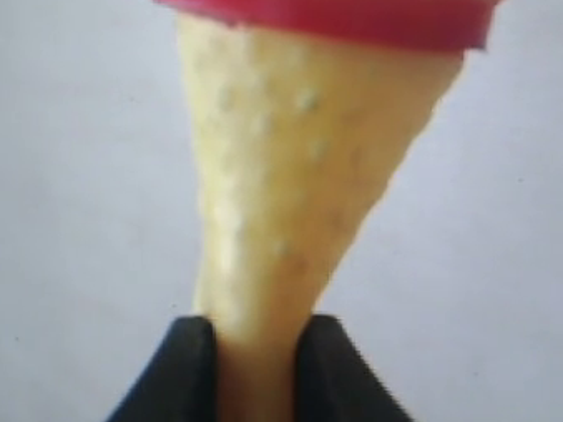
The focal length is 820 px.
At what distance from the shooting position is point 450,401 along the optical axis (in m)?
0.39

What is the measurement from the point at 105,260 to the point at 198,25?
1.688 ft

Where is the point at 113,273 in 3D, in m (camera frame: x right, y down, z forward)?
(-0.120, 0.044, 0.584)

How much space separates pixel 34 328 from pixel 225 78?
663 mm

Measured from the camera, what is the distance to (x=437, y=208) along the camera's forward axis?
360mm

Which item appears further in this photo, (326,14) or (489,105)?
(489,105)

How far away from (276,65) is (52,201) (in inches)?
22.35

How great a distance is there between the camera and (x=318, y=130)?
0.09 m

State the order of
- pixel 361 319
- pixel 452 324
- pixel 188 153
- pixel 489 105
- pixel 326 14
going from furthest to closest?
pixel 188 153 → pixel 361 319 → pixel 452 324 → pixel 489 105 → pixel 326 14

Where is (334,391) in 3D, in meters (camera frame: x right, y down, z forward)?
(0.006, 0.020, 0.094)

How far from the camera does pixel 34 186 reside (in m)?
0.64

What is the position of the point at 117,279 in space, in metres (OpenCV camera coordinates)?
(-0.117, 0.049, 0.582)

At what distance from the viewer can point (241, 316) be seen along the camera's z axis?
104 mm

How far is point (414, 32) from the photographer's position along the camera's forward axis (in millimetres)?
83

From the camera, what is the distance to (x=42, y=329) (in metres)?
0.70

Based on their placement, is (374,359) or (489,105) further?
(374,359)

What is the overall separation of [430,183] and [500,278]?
0.05m

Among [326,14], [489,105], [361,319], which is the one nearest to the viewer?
[326,14]

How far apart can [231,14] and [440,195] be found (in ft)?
0.93

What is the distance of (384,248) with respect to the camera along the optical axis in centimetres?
38.8

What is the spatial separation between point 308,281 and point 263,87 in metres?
0.03

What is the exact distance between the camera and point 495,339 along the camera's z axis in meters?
0.36

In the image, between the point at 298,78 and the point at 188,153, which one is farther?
the point at 188,153
